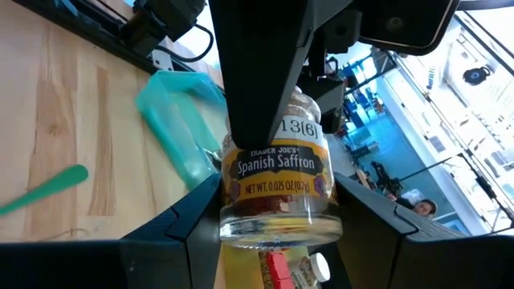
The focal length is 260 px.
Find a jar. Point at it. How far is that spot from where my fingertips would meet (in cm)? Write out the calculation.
Where the fingertips would meet: at (282, 188), depth ≈ 10.9 cm
Jar: at (281, 209), depth ≈ 7.8 cm
Forward = object depth − fingertip depth = 7.8 − 10.9 = -3.1 cm
Right of the fingertips ≈ -0.3 cm
Down from the fingertips ≈ 0.1 cm
Total distance = √(forward² + right² + down²) = √((-3.1)² + (-0.3)² + 0.1²) = 3.1 cm
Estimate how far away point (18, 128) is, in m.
0.262
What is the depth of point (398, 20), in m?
0.139
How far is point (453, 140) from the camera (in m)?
3.582
